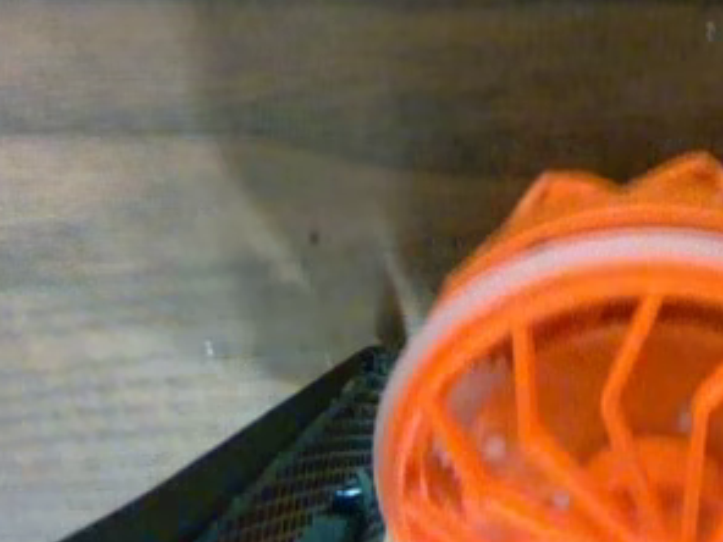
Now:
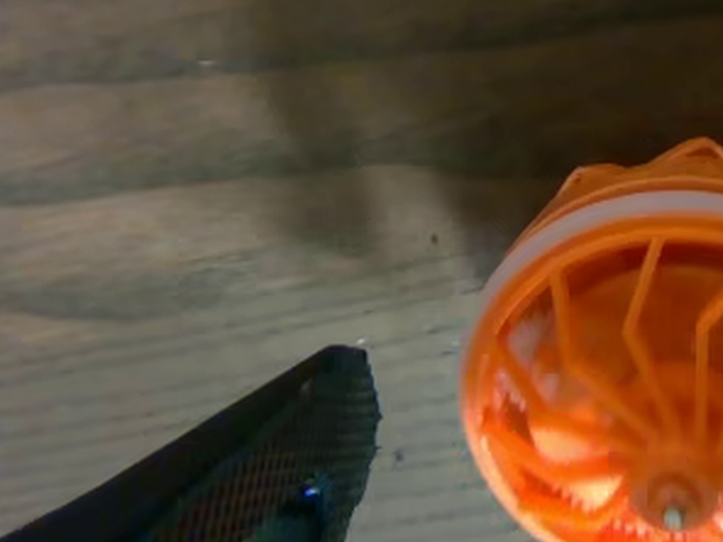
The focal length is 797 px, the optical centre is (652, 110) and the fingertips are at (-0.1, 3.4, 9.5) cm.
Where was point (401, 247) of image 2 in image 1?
[270, 242]
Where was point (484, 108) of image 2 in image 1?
[389, 81]
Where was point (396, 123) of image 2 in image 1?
[274, 87]
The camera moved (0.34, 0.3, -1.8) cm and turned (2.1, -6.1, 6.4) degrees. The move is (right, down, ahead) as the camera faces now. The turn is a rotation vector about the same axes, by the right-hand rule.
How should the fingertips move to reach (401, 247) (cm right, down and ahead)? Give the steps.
Same point in image 1: (270, 242)
Lens distortion: small
Without the rotation = (270, 242) rotated by (-2.1, 6.1, -6.4) degrees = (385, 302)
Disparity in y = 302 - 247 = 55 px
Pixels from centre = 302 - 110 = 192 px
Depth = (focal length * move down - pixels from centre * move ahead) / disparity = (797 * 0.3 - 192 * (-1.8)) / 55 = (239.1 - (-345.6)) / 55 = 584.7 / 55 = 10.6 cm
Right of the camera = (x - centre x) * depth / focal length = (401 - 652) * 10.6 / 797 = -3.3 cm
Down from the camera = (y - centre y) * depth / focal length = (247 - 110) * 10.6 / 797 = 1.8 cm
Offset = (right, down, depth) - fingertips = (-3.3, 1.8, 10.6) - (-0.1, 3.4, 9.5) = (-3.2, -1.6, 1.1) cm
Between the fingers? no
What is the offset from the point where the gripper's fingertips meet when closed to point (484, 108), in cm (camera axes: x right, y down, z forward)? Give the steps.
Same point in image 1: (389, 81)
Lens distortion: small
Without the rotation = (389, 81) rotated by (-2.1, 6.1, -6.4) degrees = (480, 135)
Disparity in y = 135 - 108 = 27 px
Pixels from centre = 135 - 110 = 25 px
Depth = (focal length * move down - pixels from centre * move ahead) / disparity = (797 * 0.3 - 25 * (-1.8)) / 27 = (239.1 - (-45)) / 27 = 284.1 / 27 = 10.5 cm
Right of the camera = (x - centre x) * depth / focal length = (484 - 652) * 10.5 / 797 = -2.2 cm
Down from the camera = (y - centre y) * depth / focal length = (108 - 110) * 10.5 / 797 = 0.0 cm
Offset = (right, down, depth) - fingertips = (-2.2, 0.0, 10.5) - (-0.1, 3.4, 9.5) = (-2.1, -3.4, 1.0) cm
Between the fingers? no
